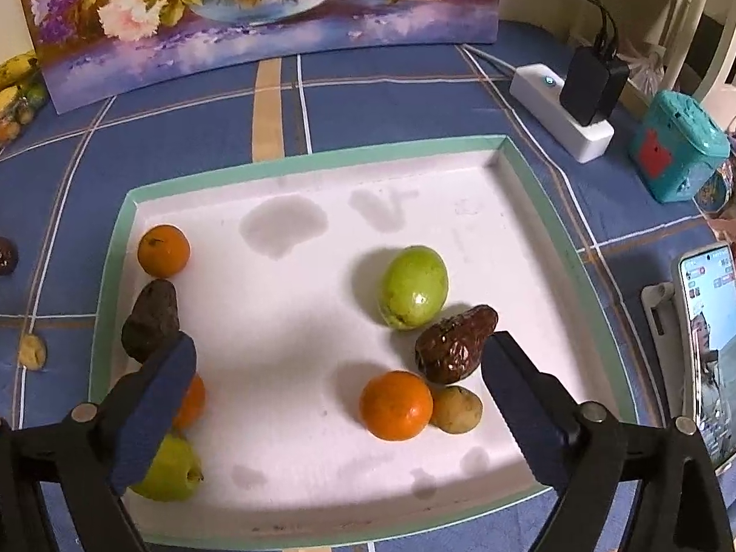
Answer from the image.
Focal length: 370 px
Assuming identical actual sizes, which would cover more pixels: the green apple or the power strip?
the green apple
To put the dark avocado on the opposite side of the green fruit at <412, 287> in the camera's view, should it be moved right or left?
right
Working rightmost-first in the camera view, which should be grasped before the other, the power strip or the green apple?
the power strip
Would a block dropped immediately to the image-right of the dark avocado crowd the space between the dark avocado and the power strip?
yes
